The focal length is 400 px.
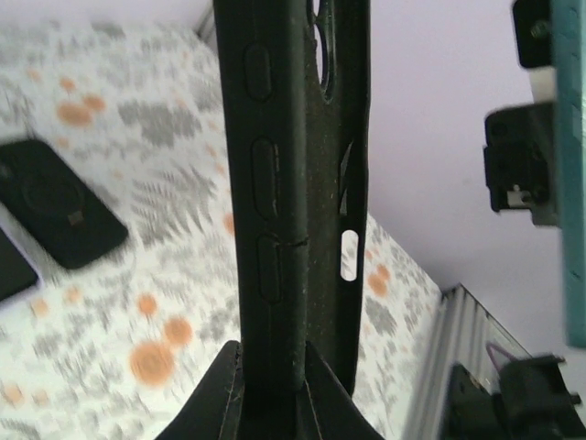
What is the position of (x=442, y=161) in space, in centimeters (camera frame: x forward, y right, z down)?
(72.5, 26.5, -10.4)

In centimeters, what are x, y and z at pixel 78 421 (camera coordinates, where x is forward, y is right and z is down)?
(28.1, -16.0, 14.9)

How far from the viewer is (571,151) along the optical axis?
12.5cm

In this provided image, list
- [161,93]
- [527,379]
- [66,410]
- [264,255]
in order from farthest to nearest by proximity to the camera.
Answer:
1. [161,93]
2. [527,379]
3. [66,410]
4. [264,255]

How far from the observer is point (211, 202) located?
0.51 m

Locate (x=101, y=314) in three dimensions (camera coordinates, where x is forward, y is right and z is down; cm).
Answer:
(33.7, -16.9, 8.4)

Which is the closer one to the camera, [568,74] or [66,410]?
[568,74]

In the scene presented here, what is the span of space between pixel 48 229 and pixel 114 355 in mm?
128

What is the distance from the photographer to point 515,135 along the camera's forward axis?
0.761ft

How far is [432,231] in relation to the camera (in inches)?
30.73

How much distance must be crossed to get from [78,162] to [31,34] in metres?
0.22

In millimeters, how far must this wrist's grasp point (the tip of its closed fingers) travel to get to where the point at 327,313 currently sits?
37

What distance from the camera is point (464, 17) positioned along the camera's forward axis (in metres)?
0.63

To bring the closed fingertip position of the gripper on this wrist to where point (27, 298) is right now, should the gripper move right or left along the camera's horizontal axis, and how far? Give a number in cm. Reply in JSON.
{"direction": "left", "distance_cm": 21.0}

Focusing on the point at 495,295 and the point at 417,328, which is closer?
the point at 417,328

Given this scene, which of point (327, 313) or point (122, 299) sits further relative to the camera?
point (122, 299)

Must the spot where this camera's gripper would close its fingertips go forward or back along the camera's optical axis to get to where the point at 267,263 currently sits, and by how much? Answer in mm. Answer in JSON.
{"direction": "back", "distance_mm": 33}

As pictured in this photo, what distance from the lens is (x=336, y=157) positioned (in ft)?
0.37

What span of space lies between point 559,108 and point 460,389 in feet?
1.83

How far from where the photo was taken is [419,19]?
2.146 feet

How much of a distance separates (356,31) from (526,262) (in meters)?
0.75

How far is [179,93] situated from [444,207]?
1.675ft

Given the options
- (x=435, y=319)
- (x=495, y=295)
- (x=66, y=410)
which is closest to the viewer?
(x=66, y=410)

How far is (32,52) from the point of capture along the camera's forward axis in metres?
0.47

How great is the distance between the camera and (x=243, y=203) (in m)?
0.06

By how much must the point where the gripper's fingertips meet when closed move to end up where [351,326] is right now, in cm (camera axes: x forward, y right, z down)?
(4.9, 2.6, 0.4)

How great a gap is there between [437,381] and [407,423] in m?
0.11
